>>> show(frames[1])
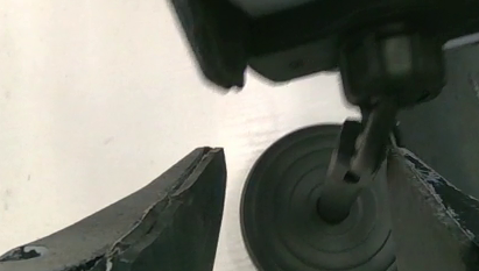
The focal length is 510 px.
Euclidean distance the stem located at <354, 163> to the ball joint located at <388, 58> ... 4.4 cm
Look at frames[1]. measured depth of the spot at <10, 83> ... 37.6 cm
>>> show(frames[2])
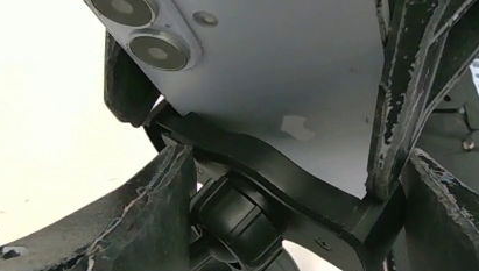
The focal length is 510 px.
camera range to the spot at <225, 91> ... 13.0 cm
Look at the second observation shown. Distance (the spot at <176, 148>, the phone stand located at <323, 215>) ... 4.2 cm
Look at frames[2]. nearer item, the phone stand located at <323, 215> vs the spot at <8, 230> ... the phone stand located at <323, 215>
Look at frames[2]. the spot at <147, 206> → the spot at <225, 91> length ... 4.1 cm
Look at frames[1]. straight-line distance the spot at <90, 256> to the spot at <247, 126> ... 26.7 cm
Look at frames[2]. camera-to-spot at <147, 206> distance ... 10.1 cm
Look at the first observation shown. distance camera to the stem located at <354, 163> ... 15.5 cm
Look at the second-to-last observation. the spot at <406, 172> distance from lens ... 11.9 cm
